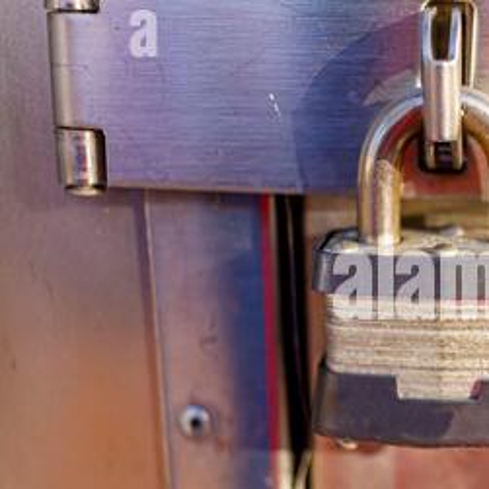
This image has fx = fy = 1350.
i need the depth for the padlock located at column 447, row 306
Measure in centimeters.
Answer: 23.1 centimeters
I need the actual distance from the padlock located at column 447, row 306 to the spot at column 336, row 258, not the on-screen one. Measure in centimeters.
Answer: 2.1 centimeters
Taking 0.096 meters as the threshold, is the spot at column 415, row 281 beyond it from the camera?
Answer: yes
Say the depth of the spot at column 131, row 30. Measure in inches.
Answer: 9.3 inches
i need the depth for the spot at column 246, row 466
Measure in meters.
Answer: 0.266 meters
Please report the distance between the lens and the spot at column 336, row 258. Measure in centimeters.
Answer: 23.1 centimeters
